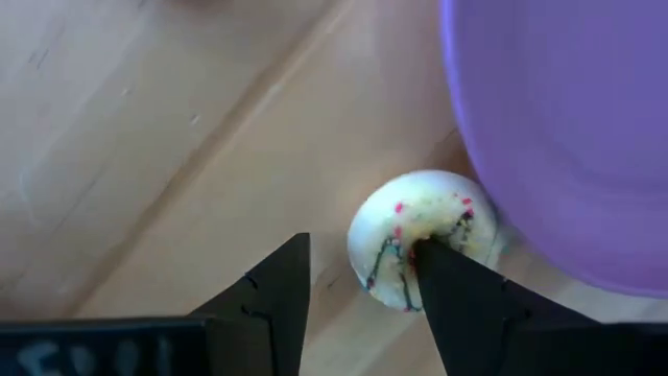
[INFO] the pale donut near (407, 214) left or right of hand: right
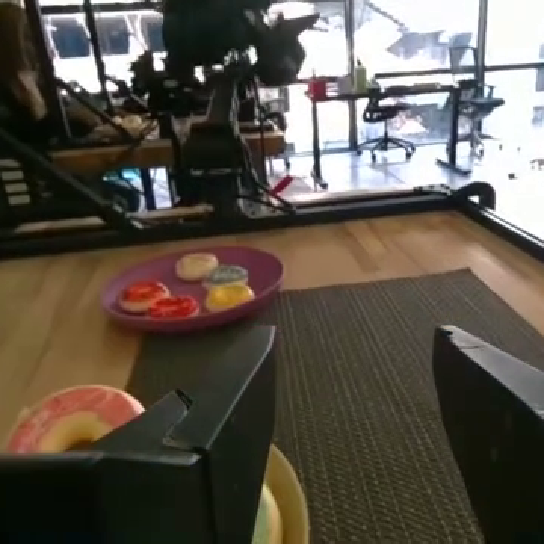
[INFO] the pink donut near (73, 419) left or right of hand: left
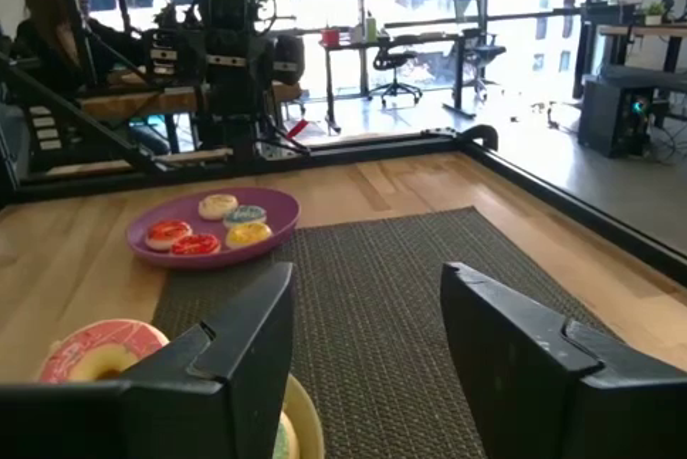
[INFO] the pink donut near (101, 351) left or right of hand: left
